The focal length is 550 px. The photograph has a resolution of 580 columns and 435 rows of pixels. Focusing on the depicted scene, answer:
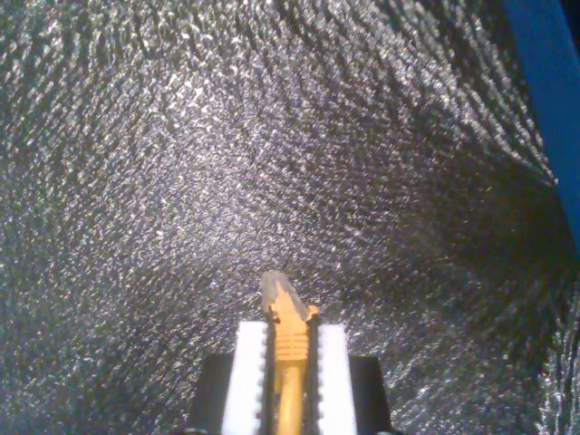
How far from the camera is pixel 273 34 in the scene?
14.74 inches

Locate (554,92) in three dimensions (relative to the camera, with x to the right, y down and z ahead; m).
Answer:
(0.172, -0.082, 0.371)

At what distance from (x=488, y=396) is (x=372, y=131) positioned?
18.1cm

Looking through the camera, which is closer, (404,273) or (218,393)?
(218,393)

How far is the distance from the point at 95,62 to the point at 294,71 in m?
0.128

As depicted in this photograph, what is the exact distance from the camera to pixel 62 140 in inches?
13.40

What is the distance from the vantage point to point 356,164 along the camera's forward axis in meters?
0.363

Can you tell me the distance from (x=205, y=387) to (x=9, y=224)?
7.64 inches

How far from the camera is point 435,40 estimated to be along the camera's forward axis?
390 mm

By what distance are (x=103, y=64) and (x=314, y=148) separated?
0.475ft

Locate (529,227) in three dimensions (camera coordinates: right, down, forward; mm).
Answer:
(155, 8, 370)

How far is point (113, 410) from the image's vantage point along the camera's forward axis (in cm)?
31.2

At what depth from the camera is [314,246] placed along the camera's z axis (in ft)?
1.137

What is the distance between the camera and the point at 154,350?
321mm

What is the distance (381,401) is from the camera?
0.649 ft

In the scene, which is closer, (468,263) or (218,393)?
(218,393)
